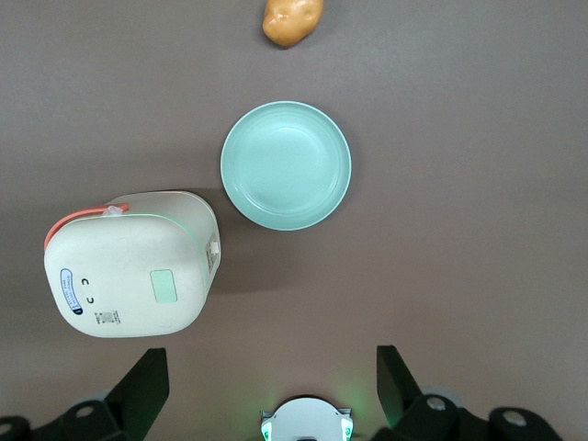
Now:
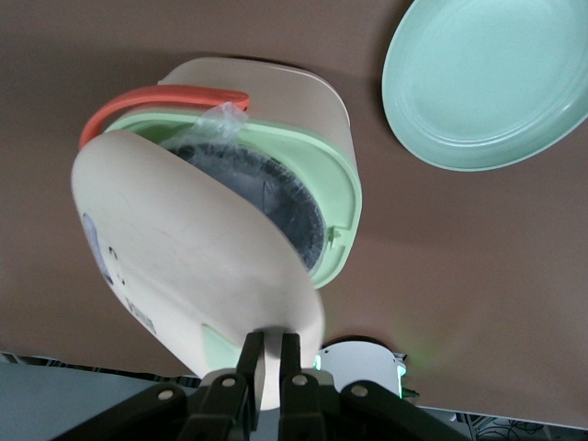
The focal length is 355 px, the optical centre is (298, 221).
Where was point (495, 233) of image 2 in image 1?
[353, 271]
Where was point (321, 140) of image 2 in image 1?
[161, 215]
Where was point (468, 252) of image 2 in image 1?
[343, 291]
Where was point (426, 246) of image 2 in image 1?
[311, 293]
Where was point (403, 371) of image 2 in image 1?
[350, 426]
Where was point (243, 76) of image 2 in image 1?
[137, 199]
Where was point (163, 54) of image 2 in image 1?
[102, 200]
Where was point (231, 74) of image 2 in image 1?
[131, 199]
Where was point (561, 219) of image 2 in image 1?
[391, 249]
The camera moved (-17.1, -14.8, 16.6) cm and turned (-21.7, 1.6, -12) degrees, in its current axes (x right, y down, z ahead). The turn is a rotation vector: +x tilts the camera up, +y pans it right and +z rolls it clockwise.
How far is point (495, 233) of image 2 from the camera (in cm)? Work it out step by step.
Match in image 1: (353, 271)
Lens distortion: small
With the camera's turn undone = (353, 271) rotated by (21.7, -1.6, 12) degrees = (346, 145)
Disparity in x = 346 - 495 = -149 px
Pixels from centre = 346 - 298 = 48 px
Depth = (focal length * move right - pixels from centre * move ahead) / disparity = (355 * (-17.1) - 48 * 16.6) / (-149) = (-6070.5 - 796.8) / (-149) = -6867.3 / (-149) = 46.1 cm
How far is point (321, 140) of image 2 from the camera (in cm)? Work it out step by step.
Match in image 1: (161, 215)
Lens distortion: small
With the camera's turn undone = (161, 215) rotated by (21.7, -1.6, 12) degrees = (155, 38)
Disparity in x = 155 - 321 = -166 px
Pixels from centre = 155 - 298 = -143 px
Depth = (focal length * move right - pixels from centre * move ahead) / disparity = (355 * (-17.1) - (-143) * 16.6) / (-166) = (-6070.5 - (-2373.8)) / (-166) = -3696.7 / (-166) = 22.3 cm
